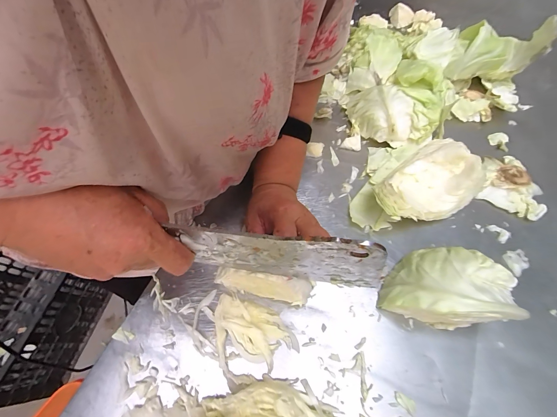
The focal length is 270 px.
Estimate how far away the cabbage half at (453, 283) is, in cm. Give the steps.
Edges: (380, 308), (522, 308)
True size ≈ 15.8 cm
Apparent size = 522 - 380 = 142 px
Distance from the camera = focal length * true size / apparent size = 270 * 15.8 / 142 = 30.0 cm
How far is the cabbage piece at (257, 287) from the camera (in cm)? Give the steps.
Edges: (216, 275), (310, 294)
True size ≈ 10.4 cm
Apparent size = sqrt((310 - 216)^2 + (294 - 275)^2) = 96 px
Distance from the camera = focal length * true size / apparent size = 270 * 10.4 / 96 = 29.2 cm
